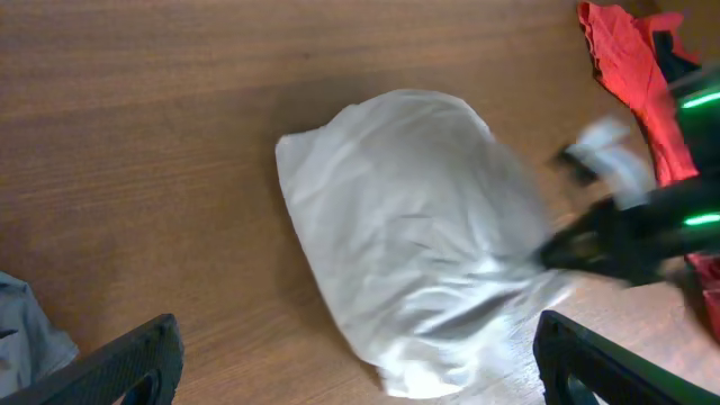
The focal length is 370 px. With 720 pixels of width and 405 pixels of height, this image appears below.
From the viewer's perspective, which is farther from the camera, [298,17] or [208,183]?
[298,17]

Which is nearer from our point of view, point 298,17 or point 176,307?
point 176,307

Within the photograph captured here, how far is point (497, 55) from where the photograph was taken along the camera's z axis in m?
0.573

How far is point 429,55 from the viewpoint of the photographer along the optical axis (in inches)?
20.68

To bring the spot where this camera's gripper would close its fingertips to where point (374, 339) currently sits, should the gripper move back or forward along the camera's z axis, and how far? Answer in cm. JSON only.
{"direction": "forward", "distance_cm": 24.9}

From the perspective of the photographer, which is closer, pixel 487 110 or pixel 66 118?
pixel 66 118

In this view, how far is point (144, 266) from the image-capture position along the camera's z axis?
33.3 centimetres

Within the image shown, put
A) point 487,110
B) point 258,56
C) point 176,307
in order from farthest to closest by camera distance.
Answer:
point 487,110 > point 258,56 > point 176,307

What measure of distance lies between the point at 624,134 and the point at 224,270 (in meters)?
0.665

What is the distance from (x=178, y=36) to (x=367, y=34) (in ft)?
0.779

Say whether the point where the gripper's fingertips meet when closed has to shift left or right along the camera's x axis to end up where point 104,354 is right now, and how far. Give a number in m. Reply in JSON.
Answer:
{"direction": "left", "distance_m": 0.049}

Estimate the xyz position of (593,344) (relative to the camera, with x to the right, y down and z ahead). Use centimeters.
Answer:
(4.7, 2.9, 7.4)

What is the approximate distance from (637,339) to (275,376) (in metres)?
0.483

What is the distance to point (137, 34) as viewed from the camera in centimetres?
39.6

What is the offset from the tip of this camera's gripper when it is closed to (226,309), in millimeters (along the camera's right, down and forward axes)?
(-126, 67, 249)

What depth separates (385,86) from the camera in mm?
483

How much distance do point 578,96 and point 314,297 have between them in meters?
0.550

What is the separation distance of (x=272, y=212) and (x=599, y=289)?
448 mm

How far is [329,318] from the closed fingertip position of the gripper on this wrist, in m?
0.291

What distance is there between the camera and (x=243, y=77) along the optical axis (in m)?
0.421

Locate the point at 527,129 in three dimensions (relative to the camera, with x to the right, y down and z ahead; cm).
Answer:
(24.8, -11.0, 54.4)

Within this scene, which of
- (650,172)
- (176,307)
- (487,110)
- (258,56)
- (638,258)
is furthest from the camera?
(650,172)

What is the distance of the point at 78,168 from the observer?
339mm

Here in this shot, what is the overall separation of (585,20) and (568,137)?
0.273m

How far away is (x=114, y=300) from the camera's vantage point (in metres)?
0.318

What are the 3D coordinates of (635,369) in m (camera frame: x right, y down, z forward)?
(0.049, 0.030, 0.064)

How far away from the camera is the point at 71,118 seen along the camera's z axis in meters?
0.350
